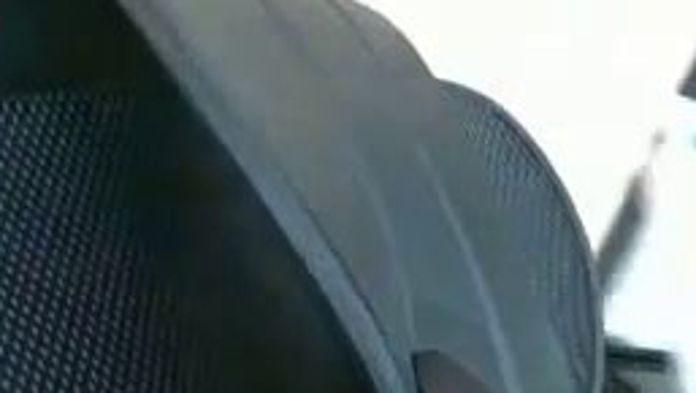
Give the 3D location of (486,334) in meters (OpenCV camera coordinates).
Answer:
(0.019, 0.019, 0.123)

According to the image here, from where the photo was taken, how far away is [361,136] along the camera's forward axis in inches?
4.56

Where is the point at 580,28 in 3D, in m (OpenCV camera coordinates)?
(0.078, -0.056, 0.298)

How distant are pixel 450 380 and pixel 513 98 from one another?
0.701 feet

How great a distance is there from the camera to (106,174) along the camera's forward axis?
143mm

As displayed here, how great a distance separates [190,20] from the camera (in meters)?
0.100

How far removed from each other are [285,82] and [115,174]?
4.9cm

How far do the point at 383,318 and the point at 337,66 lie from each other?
4.5 centimetres

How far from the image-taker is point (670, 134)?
12.94 inches

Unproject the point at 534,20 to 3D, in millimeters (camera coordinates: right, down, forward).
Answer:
(60, -57, 289)

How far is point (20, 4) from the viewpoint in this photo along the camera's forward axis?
13.5 cm

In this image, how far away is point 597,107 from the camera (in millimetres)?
316

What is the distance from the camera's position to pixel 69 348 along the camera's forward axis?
129 mm

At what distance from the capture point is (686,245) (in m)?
0.318

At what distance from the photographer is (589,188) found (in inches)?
12.99
